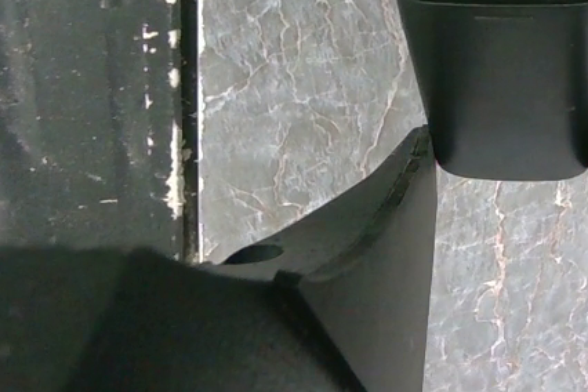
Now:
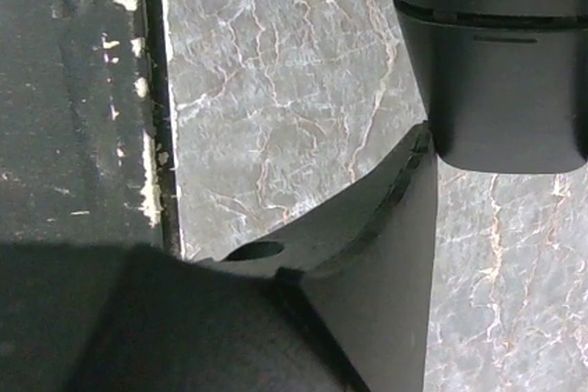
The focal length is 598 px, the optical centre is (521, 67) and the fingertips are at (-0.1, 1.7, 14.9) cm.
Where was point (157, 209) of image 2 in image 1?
[180, 201]
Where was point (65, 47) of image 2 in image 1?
[110, 36]
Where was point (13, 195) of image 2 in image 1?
[50, 179]
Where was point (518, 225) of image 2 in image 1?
[521, 235]
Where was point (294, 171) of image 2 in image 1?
[309, 169]
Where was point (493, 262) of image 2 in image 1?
[497, 274]
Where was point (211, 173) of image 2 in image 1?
[232, 166]
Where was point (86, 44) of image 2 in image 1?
[128, 34]
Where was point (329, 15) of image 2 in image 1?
[347, 15]
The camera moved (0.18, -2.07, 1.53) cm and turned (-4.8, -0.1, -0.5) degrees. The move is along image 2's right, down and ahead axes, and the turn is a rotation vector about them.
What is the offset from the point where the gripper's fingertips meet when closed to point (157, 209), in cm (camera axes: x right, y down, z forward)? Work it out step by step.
In image 1: (180, 201)
Lens distortion: small
With the camera's turn undone = (180, 201) rotated by (4.8, 0.1, 0.5) degrees = (185, 146)
Disparity in y = 146 - 209 = -63 px
Pixels from centre = 146 - 67 = 79 px
Depth = (focal length * move down - pixels from centre * move ahead) / disparity = (598 * (-2.07) - 79 * 1.53) / (-63) = (-1237.86 - 120.87) / (-63) = -1358.73 / (-63) = 21.6 cm
Right of the camera ~ -13.3 cm
Down from the camera ~ 5.2 cm
Offset = (right, down, depth) - fingertips = (-13.3, 5.2, 21.6) - (-0.1, 1.7, 14.9) = (-13.2, 3.5, 6.7) cm
Between the fingers? no
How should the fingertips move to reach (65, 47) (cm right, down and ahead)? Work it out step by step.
In image 1: (110, 36)
Lens distortion: small
With the camera's turn undone = (110, 36) rotated by (4.8, 0.1, 0.5) degrees = (109, -18)
Disparity in y = -18 - 47 = -65 px
Pixels from centre = -18 - 67 = -85 px
Depth = (focal length * move down - pixels from centre * move ahead) / disparity = (598 * (-2.07) - (-85) * 1.53) / (-65) = (-1237.86 - (-130.05)) / (-65) = -1107.81 / (-65) = 17.0 cm
Right of the camera ~ -13.1 cm
Down from the camera ~ -0.6 cm
Offset = (right, down, depth) - fingertips = (-13.1, -0.6, 17.0) - (-0.1, 1.7, 14.9) = (-13.0, -2.3, 2.1) cm
Between the fingers? no
